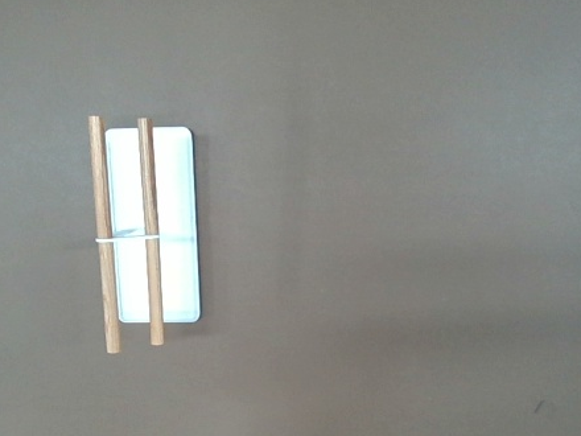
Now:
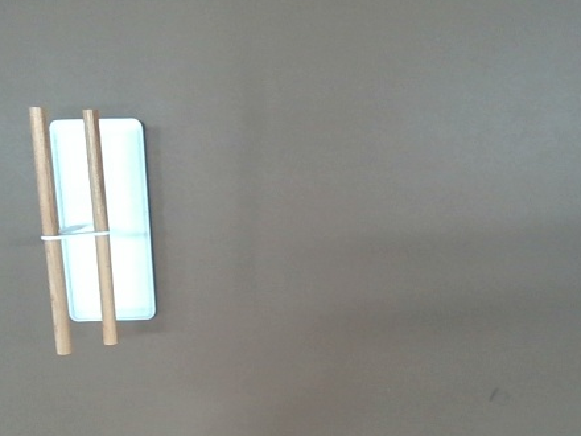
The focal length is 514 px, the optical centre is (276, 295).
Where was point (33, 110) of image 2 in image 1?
[92, 119]
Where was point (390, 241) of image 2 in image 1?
[433, 248]
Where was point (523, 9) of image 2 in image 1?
[574, 16]
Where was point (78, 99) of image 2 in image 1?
[132, 109]
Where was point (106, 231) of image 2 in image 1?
[156, 235]
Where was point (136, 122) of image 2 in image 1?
[186, 130]
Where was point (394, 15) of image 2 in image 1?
[441, 24]
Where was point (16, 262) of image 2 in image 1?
[70, 264]
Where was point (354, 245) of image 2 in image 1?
[397, 252]
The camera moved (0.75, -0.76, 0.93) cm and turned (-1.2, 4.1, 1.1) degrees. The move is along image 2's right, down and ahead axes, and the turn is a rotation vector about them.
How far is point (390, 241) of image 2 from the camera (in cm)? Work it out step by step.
Same point in image 1: (433, 248)
Lens distortion: small
Without the rotation = (433, 248) rotated by (1.2, -4.1, -1.1) degrees = (393, 236)
Disparity in y = 236 - 241 = -5 px, too small to triangulate
Estimated depth: about 64.1 cm
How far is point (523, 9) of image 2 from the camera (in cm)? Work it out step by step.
Same point in image 1: (574, 16)
Lens distortion: small
Without the rotation = (574, 16) rotated by (1.2, -4.1, -1.1) degrees = (525, 7)
Disparity in x = 525 - 523 = 2 px, too small to triangulate
Estimated depth: about 59.1 cm
